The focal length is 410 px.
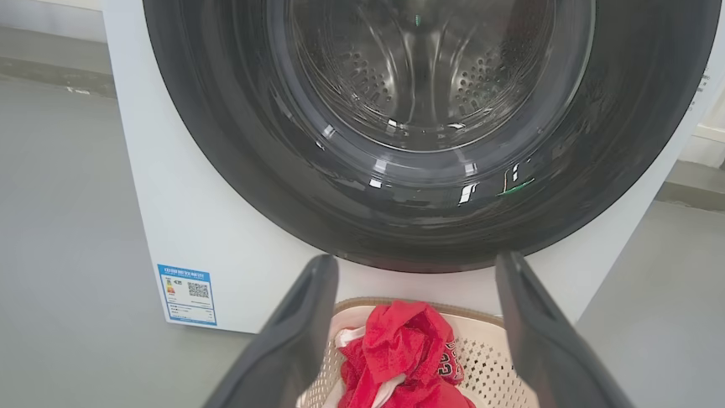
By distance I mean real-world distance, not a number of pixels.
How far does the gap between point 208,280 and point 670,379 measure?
816 millimetres

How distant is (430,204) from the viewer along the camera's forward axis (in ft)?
1.50

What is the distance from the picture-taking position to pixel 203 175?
0.50 m

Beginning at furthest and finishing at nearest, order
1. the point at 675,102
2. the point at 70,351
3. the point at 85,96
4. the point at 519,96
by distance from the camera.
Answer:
the point at 85,96 → the point at 70,351 → the point at 519,96 → the point at 675,102

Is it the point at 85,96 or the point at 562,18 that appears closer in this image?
the point at 562,18

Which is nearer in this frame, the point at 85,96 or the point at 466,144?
the point at 466,144

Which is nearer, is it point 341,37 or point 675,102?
point 675,102

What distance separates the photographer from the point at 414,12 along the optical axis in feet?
1.33

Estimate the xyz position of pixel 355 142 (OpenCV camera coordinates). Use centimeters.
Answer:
(-0.6, -7.1, 48.7)

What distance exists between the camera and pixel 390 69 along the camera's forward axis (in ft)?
1.45

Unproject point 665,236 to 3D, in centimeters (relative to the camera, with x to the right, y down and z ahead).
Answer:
(90.5, 9.5, 109.5)

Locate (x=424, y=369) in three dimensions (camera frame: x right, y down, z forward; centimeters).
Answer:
(7.5, 20.0, 47.3)

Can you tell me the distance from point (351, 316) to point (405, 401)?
13.9 cm

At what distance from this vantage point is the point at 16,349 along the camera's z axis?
0.62 metres

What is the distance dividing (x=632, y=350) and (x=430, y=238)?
22.64 inches

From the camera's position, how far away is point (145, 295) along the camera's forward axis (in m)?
0.72

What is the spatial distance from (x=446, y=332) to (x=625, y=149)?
29.8 cm

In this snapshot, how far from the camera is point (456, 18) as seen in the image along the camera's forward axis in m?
0.40

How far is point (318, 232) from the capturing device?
1.562 ft

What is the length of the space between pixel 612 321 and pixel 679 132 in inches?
20.78

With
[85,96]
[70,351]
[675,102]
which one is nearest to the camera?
[675,102]

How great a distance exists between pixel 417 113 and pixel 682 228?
1.18 meters

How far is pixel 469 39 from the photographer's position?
0.41 metres
